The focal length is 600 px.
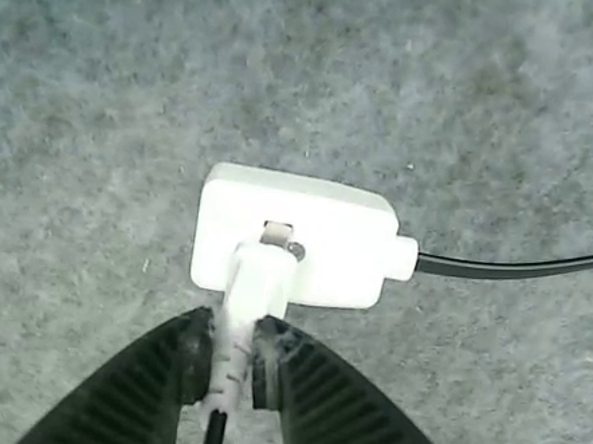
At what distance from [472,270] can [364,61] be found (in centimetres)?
6.8

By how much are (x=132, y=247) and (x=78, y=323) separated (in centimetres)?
3.3

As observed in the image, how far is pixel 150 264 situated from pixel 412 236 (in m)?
0.075

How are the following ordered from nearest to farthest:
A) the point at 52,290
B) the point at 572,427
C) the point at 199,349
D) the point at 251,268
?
the point at 199,349 → the point at 251,268 → the point at 52,290 → the point at 572,427

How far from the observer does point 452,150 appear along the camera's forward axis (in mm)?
158

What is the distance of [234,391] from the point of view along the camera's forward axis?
0.120 m

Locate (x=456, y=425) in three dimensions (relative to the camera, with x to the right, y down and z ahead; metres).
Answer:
(0.053, 0.068, 0.202)

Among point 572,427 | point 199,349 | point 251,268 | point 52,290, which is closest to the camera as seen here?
point 199,349

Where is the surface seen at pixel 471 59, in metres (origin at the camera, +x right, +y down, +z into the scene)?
(0.042, -0.039, 0.148)

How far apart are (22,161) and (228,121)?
56mm

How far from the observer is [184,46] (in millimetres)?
146

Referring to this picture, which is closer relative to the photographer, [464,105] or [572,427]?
[464,105]

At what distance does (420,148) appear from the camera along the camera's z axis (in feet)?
0.518

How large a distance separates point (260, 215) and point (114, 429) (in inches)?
2.63

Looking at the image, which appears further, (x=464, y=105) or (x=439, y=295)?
(x=439, y=295)

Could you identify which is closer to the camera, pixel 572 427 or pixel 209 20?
pixel 209 20

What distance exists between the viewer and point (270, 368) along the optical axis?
116 millimetres

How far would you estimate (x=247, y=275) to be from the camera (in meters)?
0.140

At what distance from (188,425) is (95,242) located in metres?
0.072

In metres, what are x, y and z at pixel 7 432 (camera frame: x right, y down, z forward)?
(-0.098, 0.071, 0.202)

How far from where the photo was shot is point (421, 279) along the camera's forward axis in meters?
0.176

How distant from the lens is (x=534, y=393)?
0.645 ft

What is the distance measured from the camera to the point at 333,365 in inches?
4.39
